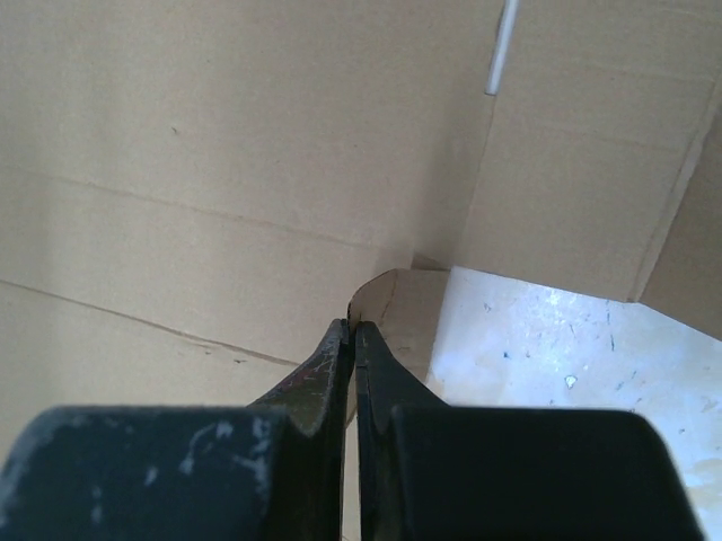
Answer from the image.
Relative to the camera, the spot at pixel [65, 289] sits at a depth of 21.8 cm.
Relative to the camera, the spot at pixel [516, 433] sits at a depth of 3.3 cm.
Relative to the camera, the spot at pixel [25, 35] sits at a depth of 17.8 cm.
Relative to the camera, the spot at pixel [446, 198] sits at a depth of 15.9 cm.
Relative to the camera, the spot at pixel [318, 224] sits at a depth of 17.5 cm.
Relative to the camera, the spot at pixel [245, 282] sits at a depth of 19.2 cm.
